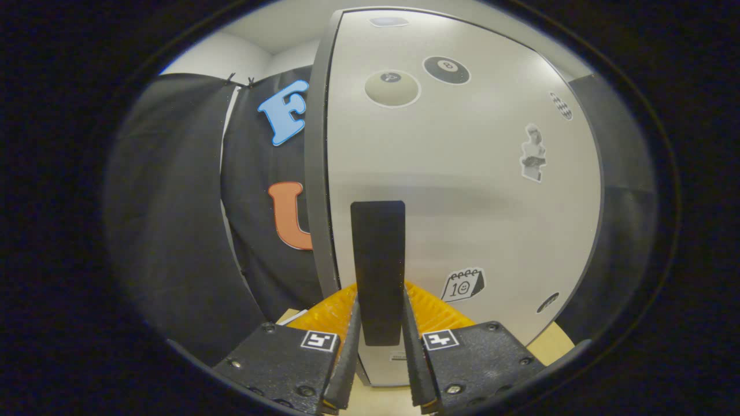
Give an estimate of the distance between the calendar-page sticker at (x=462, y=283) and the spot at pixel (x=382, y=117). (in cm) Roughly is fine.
About 20 centimetres, straight-line.
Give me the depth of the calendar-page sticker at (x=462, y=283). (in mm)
161 millimetres, roughly.
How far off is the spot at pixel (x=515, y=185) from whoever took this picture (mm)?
That's 147 millimetres.
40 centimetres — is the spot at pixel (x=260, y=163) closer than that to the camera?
No.
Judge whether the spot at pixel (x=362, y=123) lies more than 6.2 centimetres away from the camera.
Yes.
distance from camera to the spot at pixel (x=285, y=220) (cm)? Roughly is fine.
64 centimetres from the camera.
